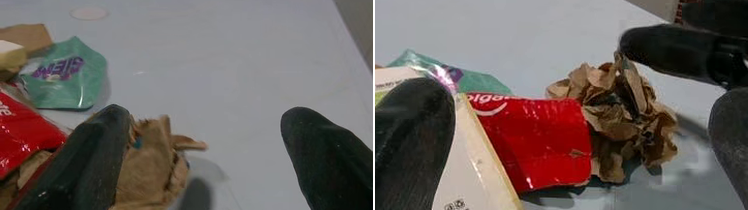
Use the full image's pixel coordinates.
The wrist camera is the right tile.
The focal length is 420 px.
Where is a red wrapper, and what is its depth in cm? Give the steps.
Location: (533, 142)
Edges: (526, 99), (538, 190)
Apparent span = sqrt((538 - 526)^2 + (190 - 99)^2) = 92 px
Real span ≈ 5.2 cm
Depth = focal length * real span / apparent span = 420 * 5.2 / 92 = 23.7 cm
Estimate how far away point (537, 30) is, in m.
0.46
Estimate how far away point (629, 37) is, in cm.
27.5
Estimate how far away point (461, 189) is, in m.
0.18
